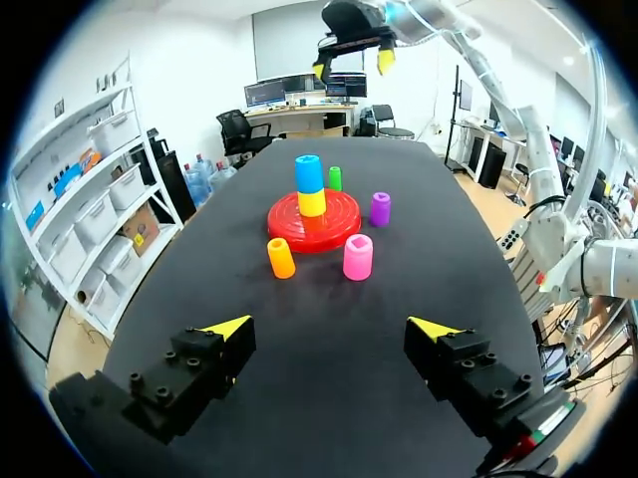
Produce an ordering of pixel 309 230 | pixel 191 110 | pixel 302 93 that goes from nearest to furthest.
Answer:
pixel 309 230 → pixel 191 110 → pixel 302 93

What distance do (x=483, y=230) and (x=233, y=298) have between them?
477 mm

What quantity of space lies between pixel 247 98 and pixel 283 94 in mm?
605

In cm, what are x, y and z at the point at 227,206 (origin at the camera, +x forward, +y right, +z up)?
(45.6, -24.2, 8.8)

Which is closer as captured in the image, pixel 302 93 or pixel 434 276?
pixel 434 276

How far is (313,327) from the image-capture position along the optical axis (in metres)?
0.237

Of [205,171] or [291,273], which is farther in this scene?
[205,171]

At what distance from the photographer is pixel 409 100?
8.764ft

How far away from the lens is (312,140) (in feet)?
2.708

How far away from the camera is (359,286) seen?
279 millimetres

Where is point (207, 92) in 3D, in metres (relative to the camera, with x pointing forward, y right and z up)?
(1.950, -1.652, 2.068)

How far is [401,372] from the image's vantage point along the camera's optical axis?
0.611ft

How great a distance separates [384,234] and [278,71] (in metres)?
3.696

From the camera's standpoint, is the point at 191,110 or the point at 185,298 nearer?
the point at 185,298

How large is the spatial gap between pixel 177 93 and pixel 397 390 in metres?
2.999

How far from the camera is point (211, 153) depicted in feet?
7.977

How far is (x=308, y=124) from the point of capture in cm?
297.4

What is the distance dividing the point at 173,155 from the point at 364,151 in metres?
1.833

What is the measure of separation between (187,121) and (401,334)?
2.920 metres

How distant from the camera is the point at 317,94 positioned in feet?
9.230

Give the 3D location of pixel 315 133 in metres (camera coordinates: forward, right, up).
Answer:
(1.344, -0.095, 0.775)

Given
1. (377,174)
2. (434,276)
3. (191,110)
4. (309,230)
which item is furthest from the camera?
(191,110)

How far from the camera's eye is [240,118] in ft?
7.466
